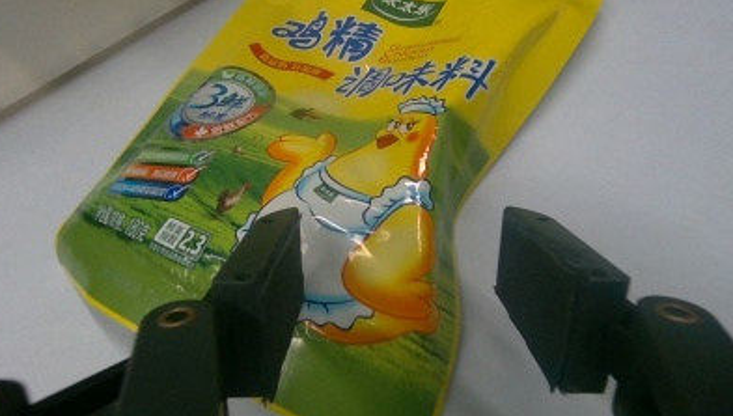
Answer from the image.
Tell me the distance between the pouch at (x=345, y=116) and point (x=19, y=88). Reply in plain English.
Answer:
That's roughly 7 inches.
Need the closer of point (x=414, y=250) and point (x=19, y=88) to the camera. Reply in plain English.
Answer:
Point (x=414, y=250) is closest.
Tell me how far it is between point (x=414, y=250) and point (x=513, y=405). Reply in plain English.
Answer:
roughly 2 inches
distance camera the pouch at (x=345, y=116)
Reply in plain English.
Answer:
I'd say 5 inches.
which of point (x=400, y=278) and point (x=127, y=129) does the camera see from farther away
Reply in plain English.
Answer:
It would be point (x=127, y=129).
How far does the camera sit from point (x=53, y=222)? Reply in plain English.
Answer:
Around 6 inches.
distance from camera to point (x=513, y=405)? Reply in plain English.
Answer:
Point (x=513, y=405) sits about 4 inches away.
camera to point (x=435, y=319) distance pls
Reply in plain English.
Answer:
4 inches.
